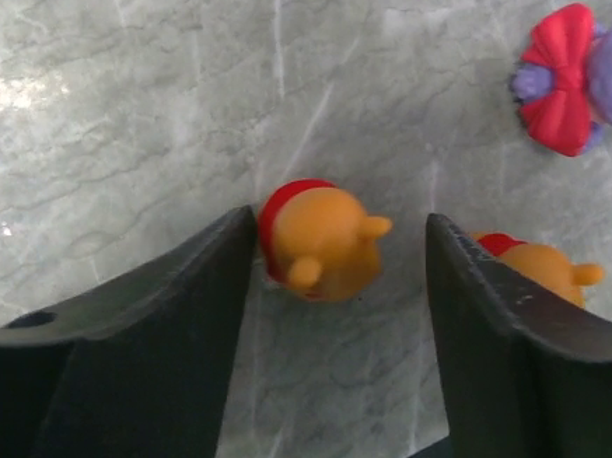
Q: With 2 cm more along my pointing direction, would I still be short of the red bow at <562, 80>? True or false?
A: true
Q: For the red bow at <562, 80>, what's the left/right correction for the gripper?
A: About 0.064 m to the right, I think.
